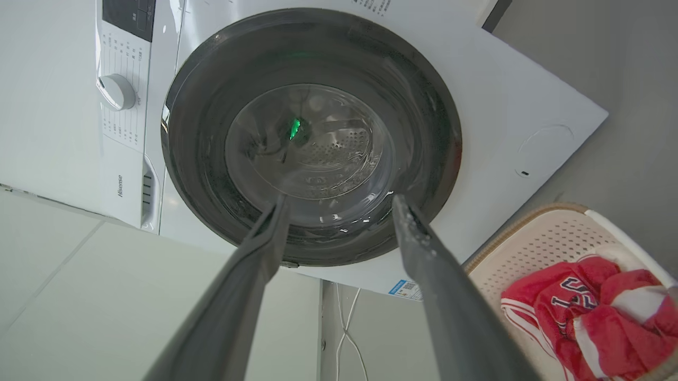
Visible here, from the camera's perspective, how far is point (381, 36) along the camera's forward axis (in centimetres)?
31.1

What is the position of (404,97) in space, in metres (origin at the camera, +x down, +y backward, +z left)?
(-0.129, -0.371, -0.097)

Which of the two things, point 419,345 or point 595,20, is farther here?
point 419,345

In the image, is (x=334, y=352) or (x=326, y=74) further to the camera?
(x=334, y=352)

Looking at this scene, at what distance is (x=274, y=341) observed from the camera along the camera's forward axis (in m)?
1.212

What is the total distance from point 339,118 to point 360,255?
0.984 feet

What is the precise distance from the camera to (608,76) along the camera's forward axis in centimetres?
48.7

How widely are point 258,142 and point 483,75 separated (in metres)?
0.385

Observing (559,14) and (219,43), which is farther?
(559,14)

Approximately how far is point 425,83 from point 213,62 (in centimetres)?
27.7

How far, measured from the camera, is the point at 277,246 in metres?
0.092

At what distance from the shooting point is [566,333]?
15.04 inches

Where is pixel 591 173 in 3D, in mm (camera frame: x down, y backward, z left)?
(-27, -471, -483)

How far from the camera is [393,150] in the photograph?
0.448m

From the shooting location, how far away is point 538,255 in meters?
0.458

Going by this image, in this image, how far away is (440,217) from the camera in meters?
0.566

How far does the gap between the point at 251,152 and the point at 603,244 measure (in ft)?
1.968

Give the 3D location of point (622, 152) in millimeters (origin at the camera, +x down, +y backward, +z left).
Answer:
(-63, -431, -505)

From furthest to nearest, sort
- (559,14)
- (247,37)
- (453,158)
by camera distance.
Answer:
(559,14)
(453,158)
(247,37)

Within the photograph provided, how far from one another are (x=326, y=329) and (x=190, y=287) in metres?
0.744

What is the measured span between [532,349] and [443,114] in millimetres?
444

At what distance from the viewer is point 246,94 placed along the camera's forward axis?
37.2 cm

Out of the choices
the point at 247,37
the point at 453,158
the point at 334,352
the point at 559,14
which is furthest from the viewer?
the point at 334,352
